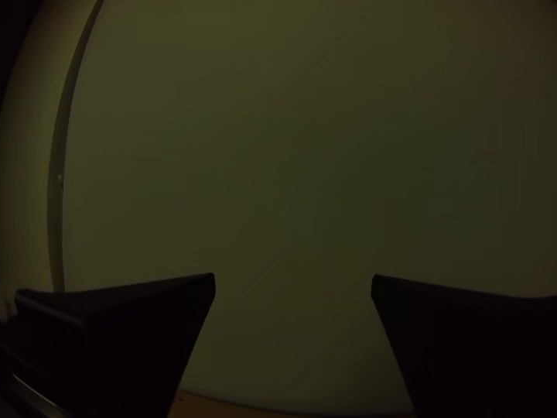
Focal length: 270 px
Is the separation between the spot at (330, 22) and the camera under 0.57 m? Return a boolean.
true
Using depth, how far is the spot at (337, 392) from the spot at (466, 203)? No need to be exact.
0.44 m
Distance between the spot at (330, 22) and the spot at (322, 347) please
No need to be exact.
0.61 m
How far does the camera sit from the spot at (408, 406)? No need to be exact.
0.41 m
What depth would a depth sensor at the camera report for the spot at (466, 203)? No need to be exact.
0.40 m
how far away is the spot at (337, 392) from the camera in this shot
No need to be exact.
0.43 m
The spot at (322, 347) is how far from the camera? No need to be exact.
0.43 m
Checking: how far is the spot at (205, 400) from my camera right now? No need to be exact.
0.43 m
